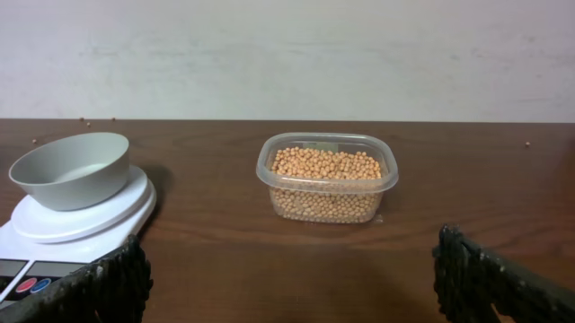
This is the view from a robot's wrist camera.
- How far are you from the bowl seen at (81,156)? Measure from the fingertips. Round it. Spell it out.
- Forty centimetres.
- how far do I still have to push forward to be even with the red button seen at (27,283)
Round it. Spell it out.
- Twelve centimetres.
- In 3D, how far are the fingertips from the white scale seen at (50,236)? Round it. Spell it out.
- Thirty-one centimetres.
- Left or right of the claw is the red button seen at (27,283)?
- Left.
